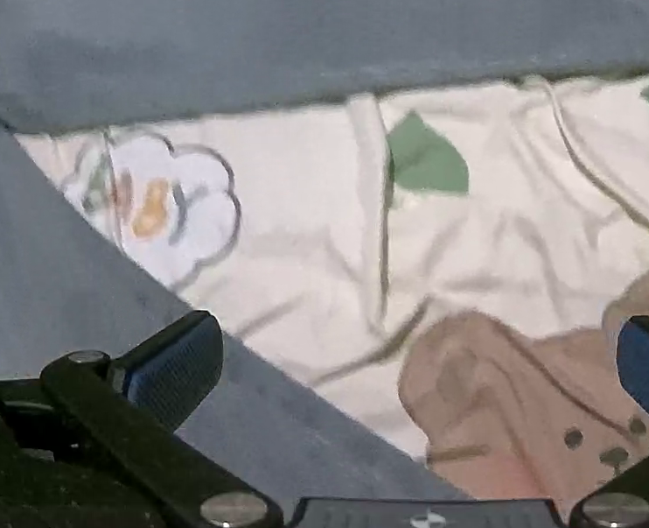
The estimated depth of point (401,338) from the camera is 0.391 m.
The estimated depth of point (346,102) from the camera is 0.466 m.
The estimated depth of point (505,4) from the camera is 0.457 m.
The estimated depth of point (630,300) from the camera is 0.357 m.
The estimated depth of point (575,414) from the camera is 0.348 m.
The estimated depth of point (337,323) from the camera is 0.405 m.
